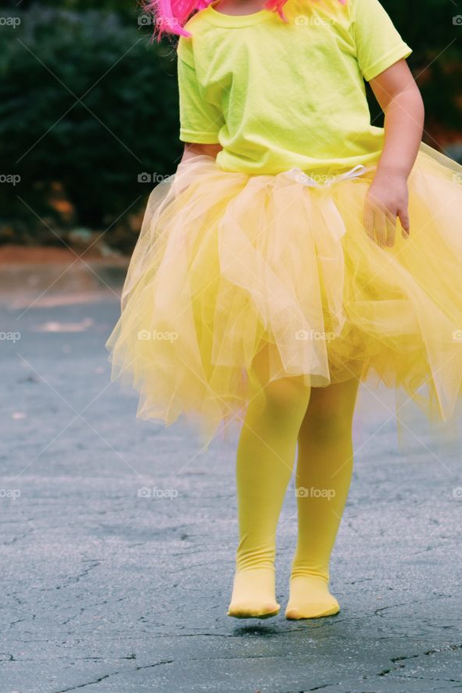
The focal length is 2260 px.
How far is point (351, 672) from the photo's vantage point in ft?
16.5

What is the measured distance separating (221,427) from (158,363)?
41cm

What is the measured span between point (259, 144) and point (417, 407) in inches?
31.3

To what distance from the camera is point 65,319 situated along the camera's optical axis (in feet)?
55.8

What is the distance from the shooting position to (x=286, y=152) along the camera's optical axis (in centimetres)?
569

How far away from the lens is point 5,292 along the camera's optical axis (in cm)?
1971

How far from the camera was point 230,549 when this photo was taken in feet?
22.8

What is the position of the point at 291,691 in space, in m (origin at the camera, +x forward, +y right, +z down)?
(4.80, 0.13, 0.73)

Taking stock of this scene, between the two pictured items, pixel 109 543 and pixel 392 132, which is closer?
pixel 392 132

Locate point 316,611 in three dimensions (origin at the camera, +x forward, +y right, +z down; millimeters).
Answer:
(5763, 216, 674)

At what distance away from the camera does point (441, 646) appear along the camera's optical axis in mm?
5373

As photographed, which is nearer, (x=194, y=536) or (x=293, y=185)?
(x=293, y=185)

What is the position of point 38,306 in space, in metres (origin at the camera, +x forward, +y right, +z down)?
(18.21, -1.55, -0.32)

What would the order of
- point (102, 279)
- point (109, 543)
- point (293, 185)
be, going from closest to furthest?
point (293, 185) < point (109, 543) < point (102, 279)

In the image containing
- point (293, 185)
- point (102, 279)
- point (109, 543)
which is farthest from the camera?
point (102, 279)

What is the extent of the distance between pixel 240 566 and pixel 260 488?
0.69 ft

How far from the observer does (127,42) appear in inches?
843

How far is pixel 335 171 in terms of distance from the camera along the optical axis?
5756 millimetres

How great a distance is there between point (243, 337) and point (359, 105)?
793mm

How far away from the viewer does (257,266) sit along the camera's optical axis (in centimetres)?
545

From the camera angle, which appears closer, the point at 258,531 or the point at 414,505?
the point at 258,531

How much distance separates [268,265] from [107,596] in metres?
1.23

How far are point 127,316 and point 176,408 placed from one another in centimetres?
29
